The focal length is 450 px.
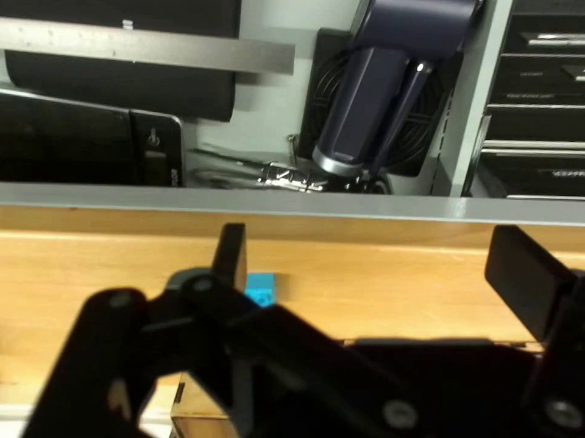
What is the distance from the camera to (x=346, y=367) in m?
0.08

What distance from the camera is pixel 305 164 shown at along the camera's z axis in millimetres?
465

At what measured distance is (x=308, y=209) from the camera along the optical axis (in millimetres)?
382

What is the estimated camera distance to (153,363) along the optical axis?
0.11 m

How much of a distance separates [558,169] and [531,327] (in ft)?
1.48

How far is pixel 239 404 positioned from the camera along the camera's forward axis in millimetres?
101

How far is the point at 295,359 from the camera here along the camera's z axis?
0.08 meters

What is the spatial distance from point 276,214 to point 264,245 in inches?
1.47

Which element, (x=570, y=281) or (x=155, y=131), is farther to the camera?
(x=155, y=131)

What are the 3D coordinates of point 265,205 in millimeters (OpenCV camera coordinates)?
(-23, -12, 388)

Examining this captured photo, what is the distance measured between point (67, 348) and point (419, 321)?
342mm

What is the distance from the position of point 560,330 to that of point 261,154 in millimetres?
404

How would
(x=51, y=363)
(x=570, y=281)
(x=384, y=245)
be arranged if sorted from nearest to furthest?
(x=570, y=281) → (x=384, y=245) → (x=51, y=363)

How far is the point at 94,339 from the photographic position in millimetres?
92

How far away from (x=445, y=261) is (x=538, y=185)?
227mm

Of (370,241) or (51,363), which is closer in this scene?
(370,241)

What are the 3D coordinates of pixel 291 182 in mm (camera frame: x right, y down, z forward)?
(-1, -38, 457)

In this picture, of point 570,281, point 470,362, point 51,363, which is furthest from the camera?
point 51,363

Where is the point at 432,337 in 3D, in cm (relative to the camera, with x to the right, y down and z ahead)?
(12.4, 10.5, 39.8)

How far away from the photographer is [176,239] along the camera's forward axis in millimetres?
352

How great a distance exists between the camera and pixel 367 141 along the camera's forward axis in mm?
423

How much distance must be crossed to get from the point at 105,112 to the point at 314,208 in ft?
0.74
